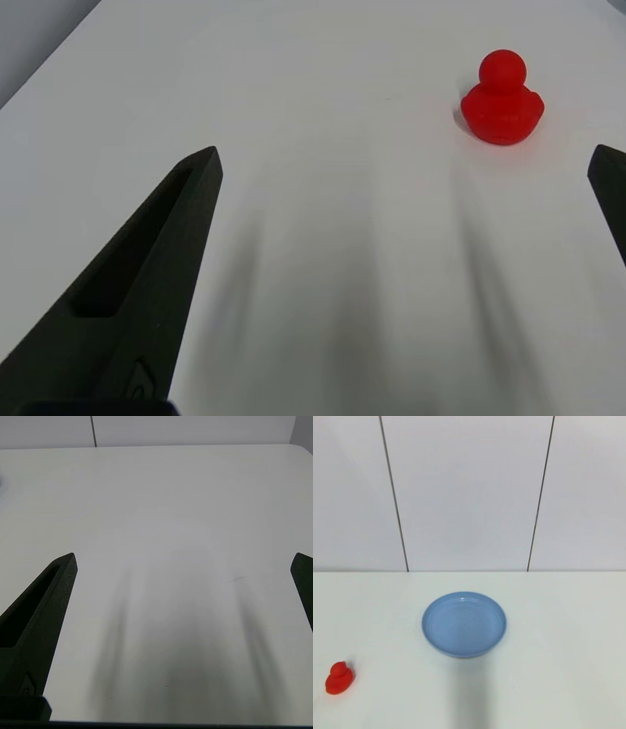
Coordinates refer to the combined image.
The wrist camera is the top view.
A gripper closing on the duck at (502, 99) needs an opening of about 4.1 cm.
